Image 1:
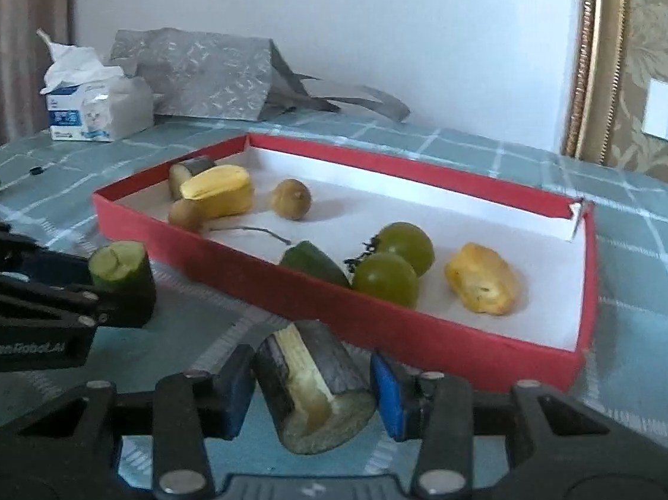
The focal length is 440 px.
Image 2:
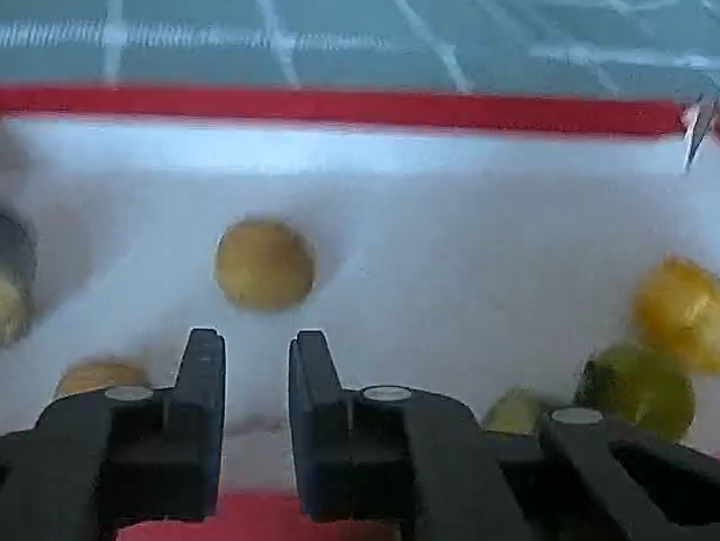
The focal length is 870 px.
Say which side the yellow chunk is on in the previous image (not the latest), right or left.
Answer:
left
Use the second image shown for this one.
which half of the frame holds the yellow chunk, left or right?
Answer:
right
